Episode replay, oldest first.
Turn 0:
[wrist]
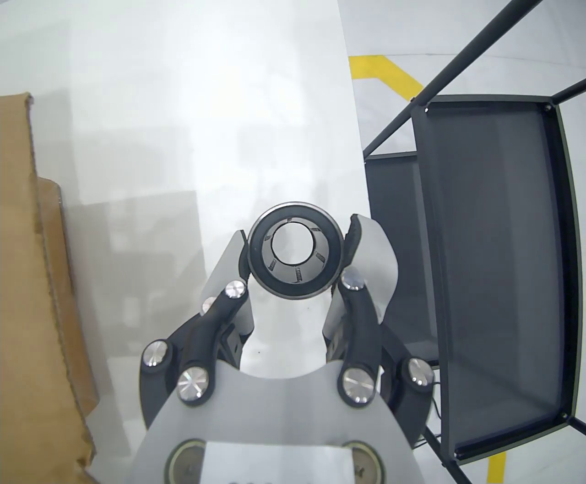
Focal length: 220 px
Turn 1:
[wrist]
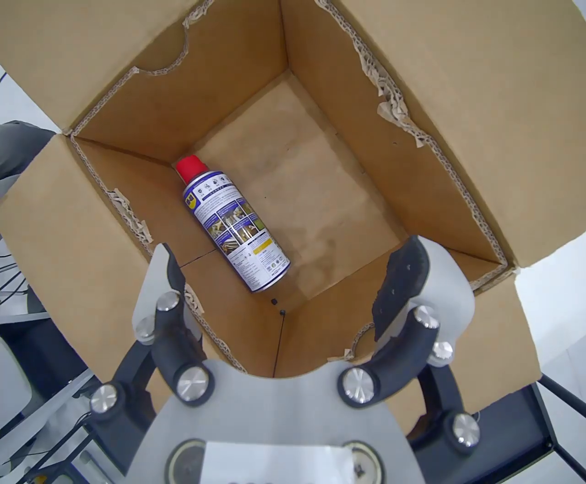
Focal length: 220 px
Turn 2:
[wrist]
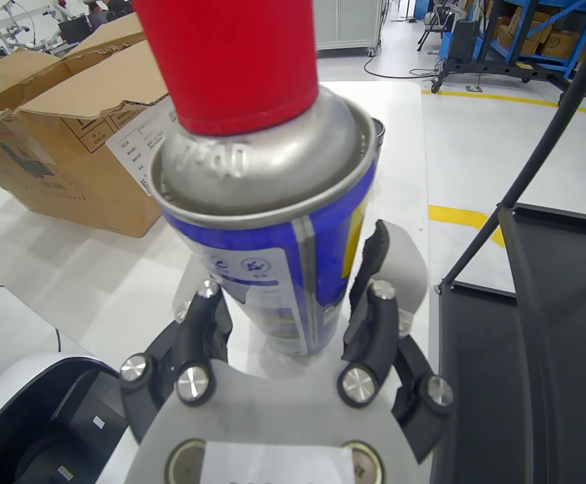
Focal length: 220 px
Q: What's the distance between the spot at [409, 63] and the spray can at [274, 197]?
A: ~3.295 m
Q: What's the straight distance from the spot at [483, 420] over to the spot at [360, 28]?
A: ~3.605 m
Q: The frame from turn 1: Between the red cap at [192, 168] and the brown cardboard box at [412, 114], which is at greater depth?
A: The red cap
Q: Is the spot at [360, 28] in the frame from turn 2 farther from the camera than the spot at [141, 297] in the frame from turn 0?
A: Yes
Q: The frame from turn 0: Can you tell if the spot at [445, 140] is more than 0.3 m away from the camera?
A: Yes
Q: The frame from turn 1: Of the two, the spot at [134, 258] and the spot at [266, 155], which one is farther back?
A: The spot at [266, 155]
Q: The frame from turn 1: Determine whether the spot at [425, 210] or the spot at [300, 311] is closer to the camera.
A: The spot at [425, 210]
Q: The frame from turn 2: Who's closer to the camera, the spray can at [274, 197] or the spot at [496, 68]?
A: The spray can at [274, 197]
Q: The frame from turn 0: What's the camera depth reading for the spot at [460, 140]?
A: ~0.444 m
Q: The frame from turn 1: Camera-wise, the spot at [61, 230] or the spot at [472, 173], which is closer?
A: The spot at [472, 173]
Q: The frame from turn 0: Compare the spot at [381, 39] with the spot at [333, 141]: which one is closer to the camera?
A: The spot at [333, 141]
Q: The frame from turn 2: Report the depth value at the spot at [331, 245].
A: ~0.065 m
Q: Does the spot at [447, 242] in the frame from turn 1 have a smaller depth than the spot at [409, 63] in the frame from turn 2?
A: Yes
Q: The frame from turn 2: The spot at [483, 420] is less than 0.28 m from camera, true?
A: No
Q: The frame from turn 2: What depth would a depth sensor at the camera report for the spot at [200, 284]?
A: ~0.092 m
